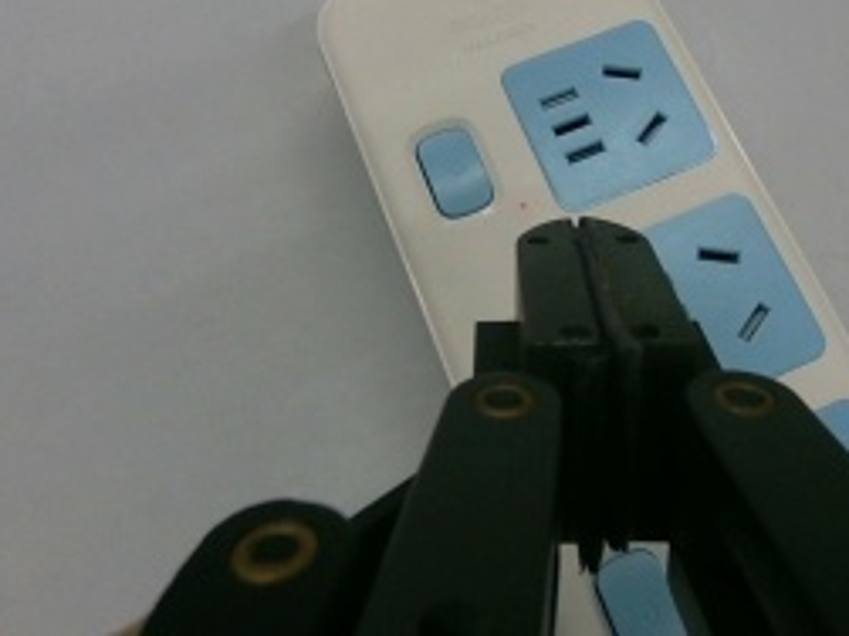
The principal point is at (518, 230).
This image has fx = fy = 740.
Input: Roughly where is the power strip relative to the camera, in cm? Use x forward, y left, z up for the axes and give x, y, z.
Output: (14.5, -1.5, 1.3)
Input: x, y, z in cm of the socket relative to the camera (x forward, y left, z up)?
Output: (14.8, -1.9, 2.3)
